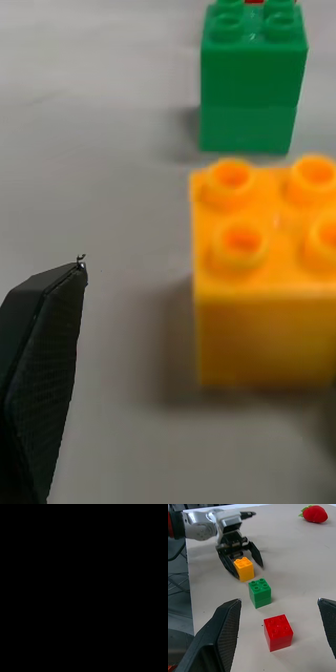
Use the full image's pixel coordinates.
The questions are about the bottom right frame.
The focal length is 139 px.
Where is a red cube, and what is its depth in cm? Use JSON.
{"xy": [278, 632], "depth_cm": 18.0}
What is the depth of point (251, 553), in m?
0.390
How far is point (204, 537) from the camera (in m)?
0.354
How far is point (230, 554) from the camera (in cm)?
33.7
